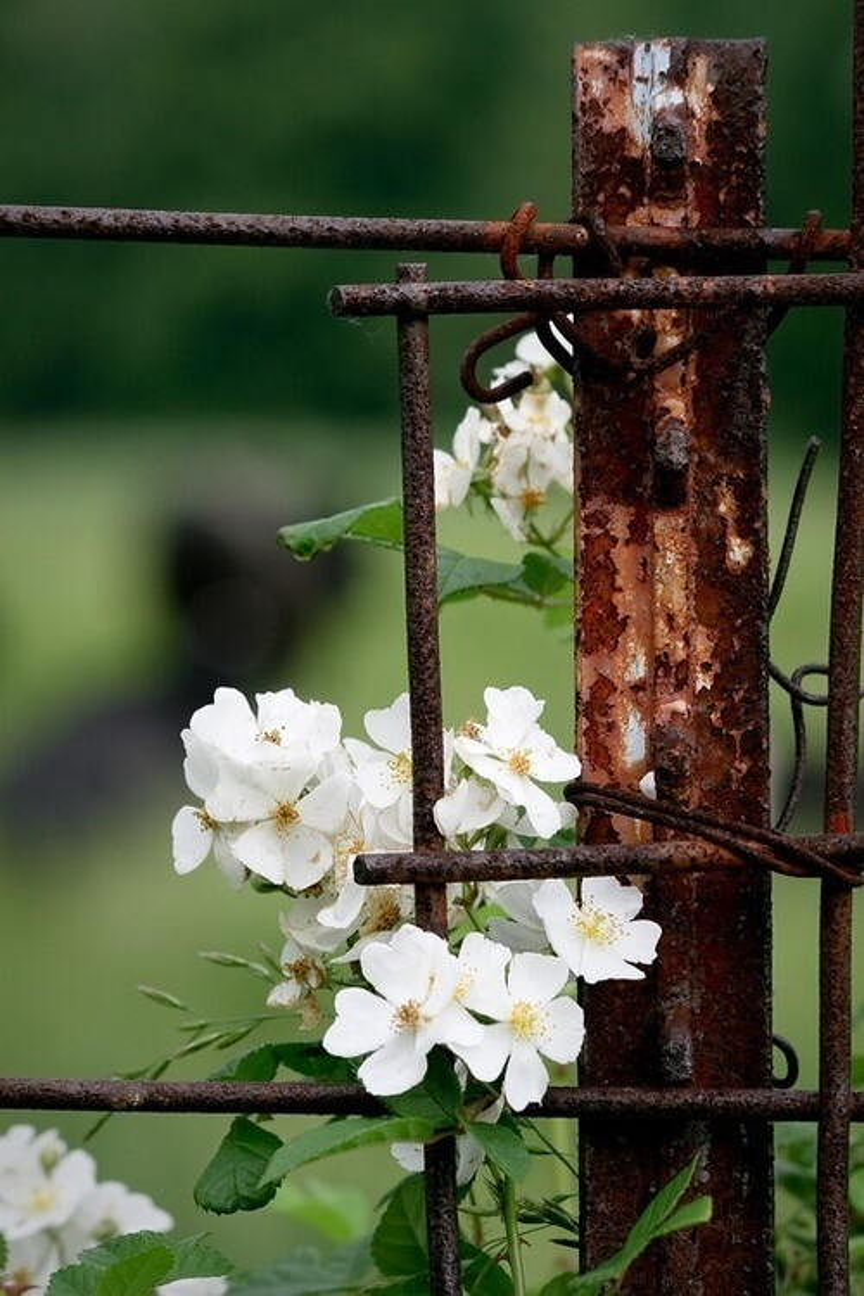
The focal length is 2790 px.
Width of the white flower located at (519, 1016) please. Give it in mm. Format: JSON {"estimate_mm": 29}
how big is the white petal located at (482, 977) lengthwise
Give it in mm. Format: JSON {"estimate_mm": 15}
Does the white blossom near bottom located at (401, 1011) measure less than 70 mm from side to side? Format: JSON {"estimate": true}
